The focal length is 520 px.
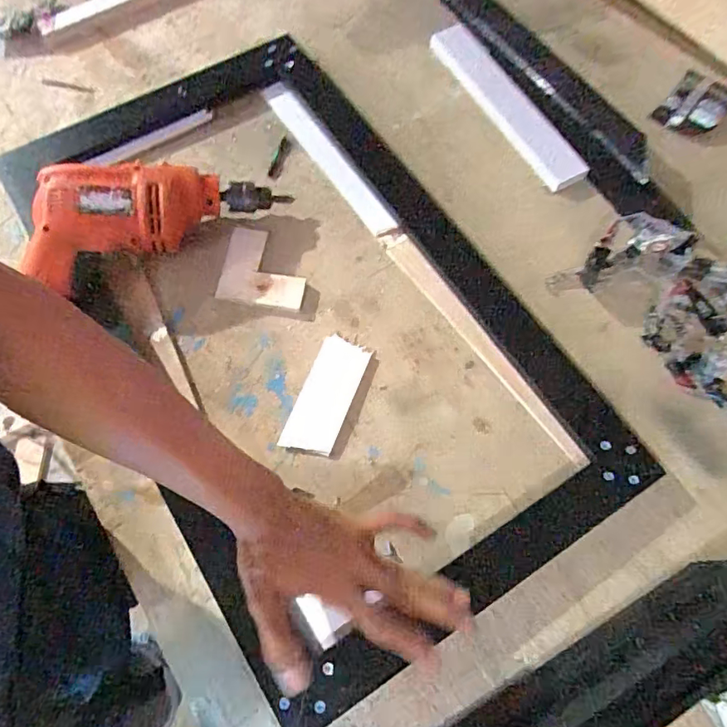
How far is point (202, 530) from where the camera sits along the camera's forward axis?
0.423 metres

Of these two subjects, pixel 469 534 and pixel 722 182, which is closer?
pixel 469 534

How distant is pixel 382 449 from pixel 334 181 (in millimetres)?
328

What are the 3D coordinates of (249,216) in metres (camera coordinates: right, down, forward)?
(-0.127, -0.163, 0.584)

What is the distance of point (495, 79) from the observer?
0.656 m

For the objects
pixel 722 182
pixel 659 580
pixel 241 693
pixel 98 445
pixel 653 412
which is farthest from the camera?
pixel 722 182

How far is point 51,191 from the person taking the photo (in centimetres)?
49.8

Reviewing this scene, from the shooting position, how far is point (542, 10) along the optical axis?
75.2 cm

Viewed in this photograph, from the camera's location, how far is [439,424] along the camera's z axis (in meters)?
0.509

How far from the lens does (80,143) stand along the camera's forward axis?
24.67 inches

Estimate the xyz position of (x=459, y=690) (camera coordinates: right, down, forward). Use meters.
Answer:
(0.078, 0.269, 0.419)

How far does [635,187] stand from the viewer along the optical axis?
0.584 metres

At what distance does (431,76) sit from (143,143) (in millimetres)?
364

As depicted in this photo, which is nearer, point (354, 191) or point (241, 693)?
point (241, 693)

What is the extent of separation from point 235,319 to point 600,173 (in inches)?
17.03

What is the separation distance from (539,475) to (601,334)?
168 mm

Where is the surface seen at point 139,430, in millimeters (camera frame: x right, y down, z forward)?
(-148, 44, 337)

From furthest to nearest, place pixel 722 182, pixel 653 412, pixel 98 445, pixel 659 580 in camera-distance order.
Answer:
pixel 722 182 → pixel 653 412 → pixel 659 580 → pixel 98 445

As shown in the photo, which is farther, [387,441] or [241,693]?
[387,441]

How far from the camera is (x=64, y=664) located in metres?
0.379

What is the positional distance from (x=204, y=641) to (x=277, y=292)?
13.23 inches

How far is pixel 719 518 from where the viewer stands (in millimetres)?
476

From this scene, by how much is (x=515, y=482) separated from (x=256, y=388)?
0.266m
